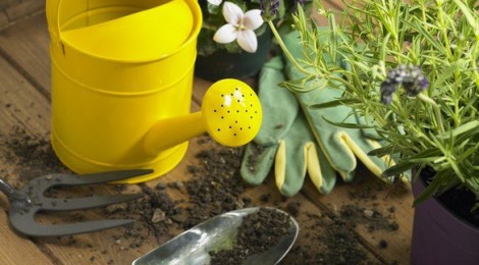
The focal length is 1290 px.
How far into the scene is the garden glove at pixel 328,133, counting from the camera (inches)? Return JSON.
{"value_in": 53.8}

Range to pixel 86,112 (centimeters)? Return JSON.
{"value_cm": 128.2}

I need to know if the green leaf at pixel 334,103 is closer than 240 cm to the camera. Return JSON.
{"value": true}

